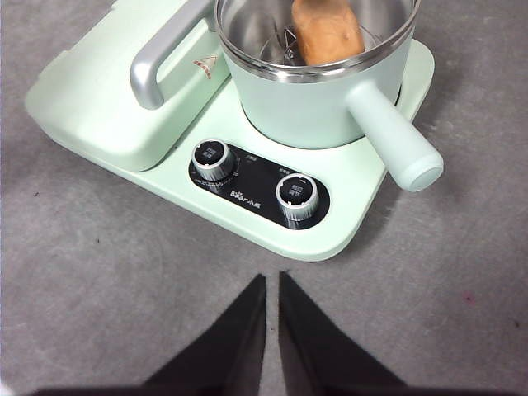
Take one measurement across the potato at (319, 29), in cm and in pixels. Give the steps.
Actual size ~ 4.8 cm
Edges: (296, 35), (358, 21)
Apparent size = sqrt((358 - 296)**2 + (35 - 21)**2) = 64 px
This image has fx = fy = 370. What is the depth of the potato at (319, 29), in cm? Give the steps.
Distance = focal length * actual size / apparent size = 370 * 4.8 / 64 = 27.8 cm
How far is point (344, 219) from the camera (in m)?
0.29
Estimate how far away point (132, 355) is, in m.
0.32
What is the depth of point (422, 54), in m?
0.36
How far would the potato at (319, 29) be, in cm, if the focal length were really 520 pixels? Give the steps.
Distance = focal length * actual size / apparent size = 520 * 4.8 / 64 = 39.0 cm
